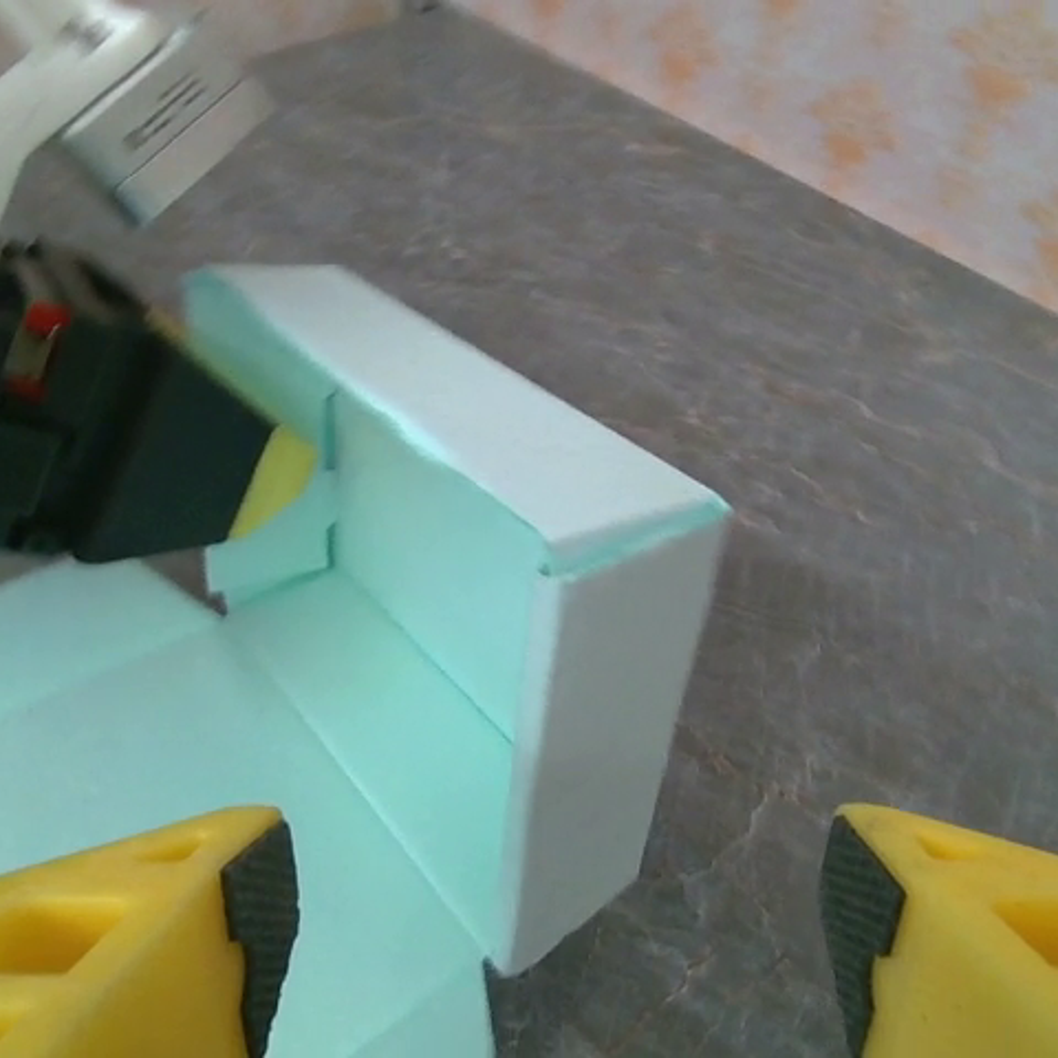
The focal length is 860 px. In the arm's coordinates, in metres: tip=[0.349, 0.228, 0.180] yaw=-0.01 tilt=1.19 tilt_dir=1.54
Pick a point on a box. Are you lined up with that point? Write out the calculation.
Box: at (415, 662)
Spot straight below the gripper: below the picture
Error right in the picture ≈ -0.036 m
Error up in the picture ≈ 0.101 m
Picture right, in the arm's axes = (cos(yaw), sin(yaw)) = (cos(-0.01), sin(-0.01)) = (1.000, -0.010)
Picture up, in the arm's axes = (-sin(yaw), cos(yaw)) = (0.010, 1.000)
Move = error right · picture right + error up · picture up = -0.036 · (1.000, -0.010) + 0.101 · (0.010, 1.000) = (-0.035, 0.101) m
Target = tip + move = (0.349, 0.228) + (-0.035, 0.101) = (0.314, 0.329) m
Length of the move = √((-0.035)² + 0.101²) = 0.107 m
Lined up (within 0.02 m)? 0.107 ≥ 0.02, so no
